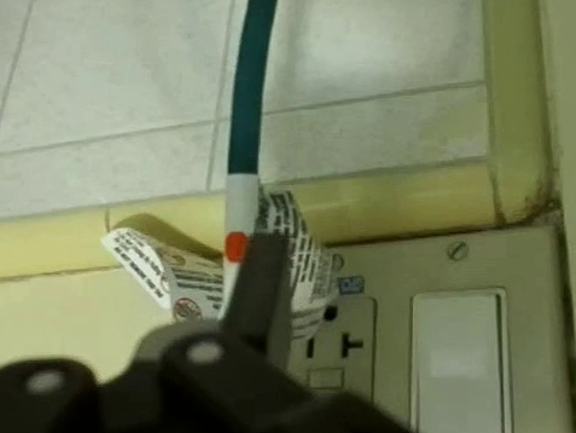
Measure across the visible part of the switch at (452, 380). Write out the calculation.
Physical size ≈ 3.1 cm
Edge pixels: (412, 382), (508, 379)
Apparent size = sqrt((508 - 412)^2 + (382 - 379)^2) = 96 px
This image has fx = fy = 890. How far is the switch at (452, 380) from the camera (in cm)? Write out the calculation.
Depth = focal length * physical size / apparent size = 890 * 3.1 / 96 = 28.7 cm
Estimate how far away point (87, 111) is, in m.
0.378
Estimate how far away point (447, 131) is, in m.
0.317
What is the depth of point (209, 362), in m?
0.113
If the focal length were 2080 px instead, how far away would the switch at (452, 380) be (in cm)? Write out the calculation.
Depth = focal length * physical size / apparent size = 2080 * 3.1 / 96 = 67.2 cm
